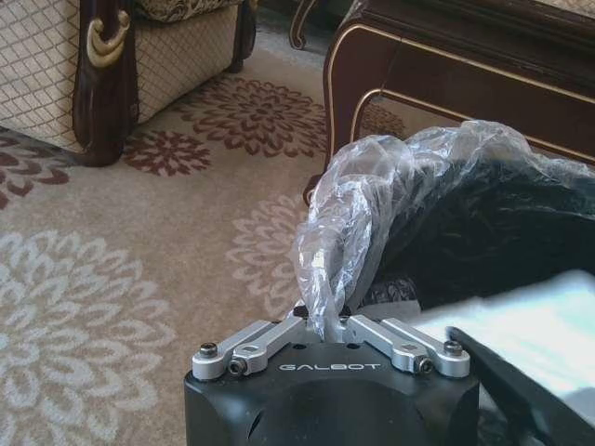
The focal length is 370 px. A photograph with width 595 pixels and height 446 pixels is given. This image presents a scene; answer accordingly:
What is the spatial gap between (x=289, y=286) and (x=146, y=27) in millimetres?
647

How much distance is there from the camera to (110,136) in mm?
788

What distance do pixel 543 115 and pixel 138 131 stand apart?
36.55 inches

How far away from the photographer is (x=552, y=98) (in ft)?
2.096

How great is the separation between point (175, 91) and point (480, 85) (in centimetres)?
78.4

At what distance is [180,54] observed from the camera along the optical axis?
0.982 meters

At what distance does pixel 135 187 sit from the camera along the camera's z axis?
80.4 cm

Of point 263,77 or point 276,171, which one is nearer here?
point 276,171

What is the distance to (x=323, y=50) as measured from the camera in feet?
6.736

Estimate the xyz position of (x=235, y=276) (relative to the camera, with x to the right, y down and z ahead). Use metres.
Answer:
(-0.118, 0.090, 0.683)

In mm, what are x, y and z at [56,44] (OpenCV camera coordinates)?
(-424, -322, 637)

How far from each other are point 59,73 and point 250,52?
927mm

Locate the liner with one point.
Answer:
[371, 186]

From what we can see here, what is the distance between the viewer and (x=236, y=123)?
45.13 inches

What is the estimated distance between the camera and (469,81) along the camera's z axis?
2.147ft

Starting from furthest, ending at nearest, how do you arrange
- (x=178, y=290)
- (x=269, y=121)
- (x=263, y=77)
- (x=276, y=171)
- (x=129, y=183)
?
(x=263, y=77) > (x=269, y=121) > (x=276, y=171) > (x=129, y=183) > (x=178, y=290)

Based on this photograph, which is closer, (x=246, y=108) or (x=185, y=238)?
(x=185, y=238)

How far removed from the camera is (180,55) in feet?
3.222
